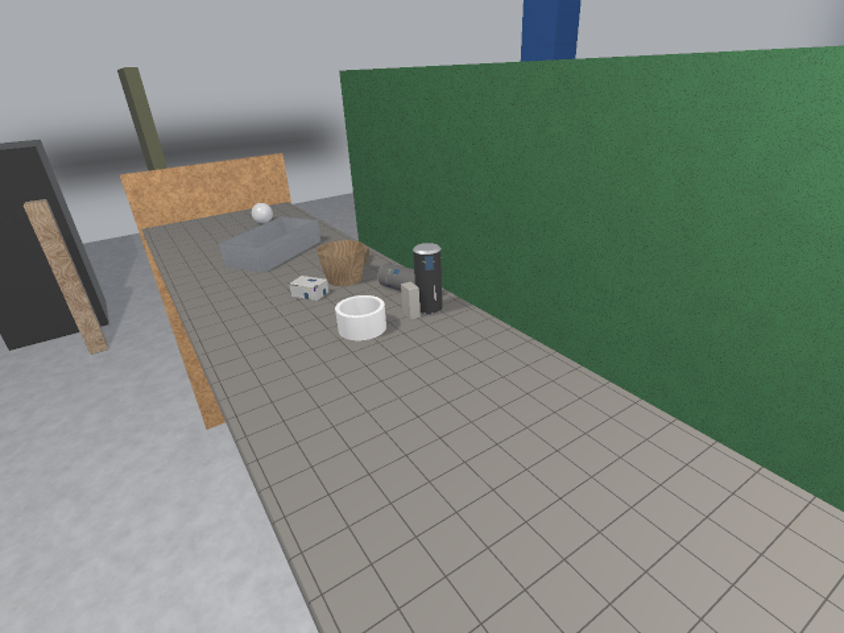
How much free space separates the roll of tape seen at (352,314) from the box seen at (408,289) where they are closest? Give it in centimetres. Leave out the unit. 4.6
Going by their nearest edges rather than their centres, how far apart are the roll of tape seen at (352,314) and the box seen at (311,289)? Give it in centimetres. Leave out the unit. 12.5
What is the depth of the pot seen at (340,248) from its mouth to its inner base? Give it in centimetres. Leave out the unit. 7.4
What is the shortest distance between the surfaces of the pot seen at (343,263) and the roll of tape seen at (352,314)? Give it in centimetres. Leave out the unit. 15.2
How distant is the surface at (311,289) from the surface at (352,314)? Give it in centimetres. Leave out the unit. 14.2
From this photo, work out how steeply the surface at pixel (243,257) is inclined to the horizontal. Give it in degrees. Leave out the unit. 90
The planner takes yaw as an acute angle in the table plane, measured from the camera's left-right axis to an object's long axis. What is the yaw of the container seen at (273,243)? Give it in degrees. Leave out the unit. 66
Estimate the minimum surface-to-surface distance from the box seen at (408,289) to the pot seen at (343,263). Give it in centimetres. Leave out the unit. 18.3
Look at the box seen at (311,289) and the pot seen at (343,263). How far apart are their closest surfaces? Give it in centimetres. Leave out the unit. 2.7
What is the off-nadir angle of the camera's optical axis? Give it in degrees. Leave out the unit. 62
